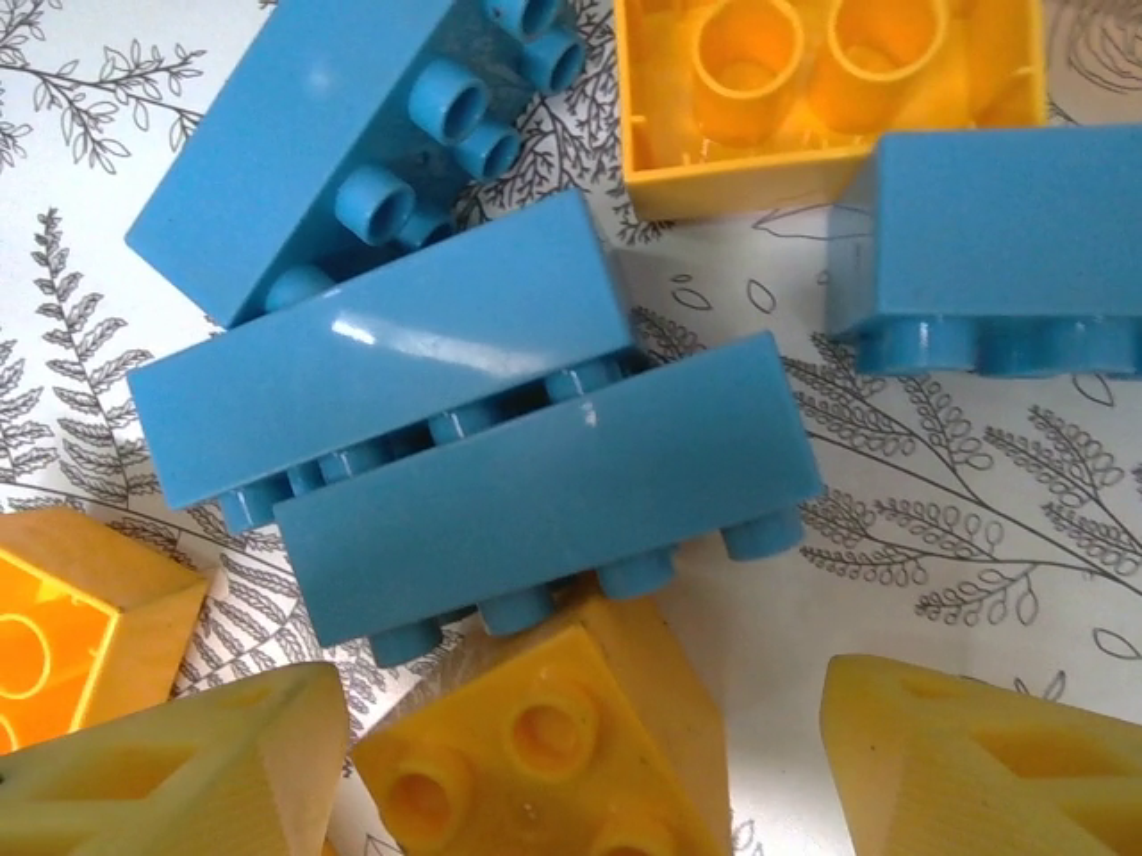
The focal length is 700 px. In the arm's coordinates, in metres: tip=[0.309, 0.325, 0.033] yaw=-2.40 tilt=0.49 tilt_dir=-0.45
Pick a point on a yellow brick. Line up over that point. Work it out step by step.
Yellow brick: pixel (554, 740)
Spot straight below the gripper: (585, 692)
Gap right in the image ~ 0.000 m
Gap up in the image ~ 0.001 m
Image right, in the arm's axes = (cos(yaw), sin(yaw)) = (cos(-2.40), sin(-2.40)) = (-0.737, -0.675)
Image up, in the arm's axes = (-sin(yaw), cos(yaw)) = (0.675, -0.737)
Move = gap right * image right + gap up * image up = 0.000 * (-0.737, -0.675) + 0.001 * (0.675, -0.737) = (0.001, -0.001) m
Goal = tip + move = (0.309, 0.325) + (0.001, -0.001) = (0.310, 0.324) m
Distance to move = sqrt(0.001**2 + (-0.001)**2) = 0.001 m
Lined up before moving (within 0.02 m)? 0.001 < 0.02, so yes
